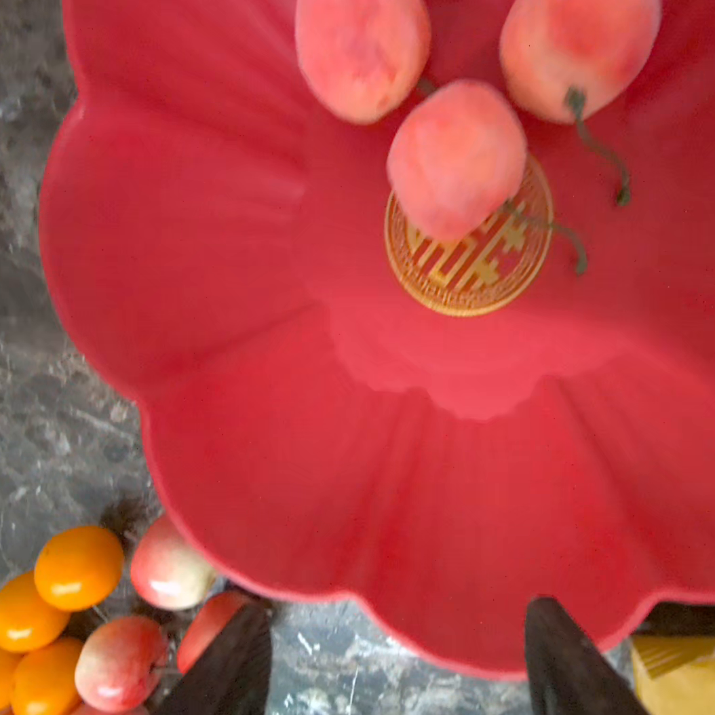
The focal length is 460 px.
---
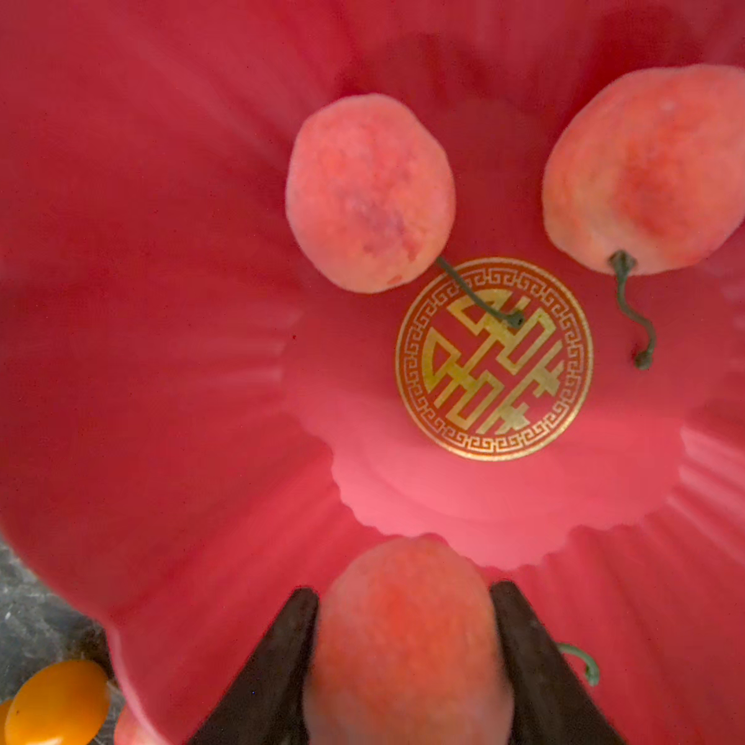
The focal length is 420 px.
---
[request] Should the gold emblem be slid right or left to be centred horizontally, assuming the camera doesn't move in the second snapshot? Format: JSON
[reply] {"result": "left"}
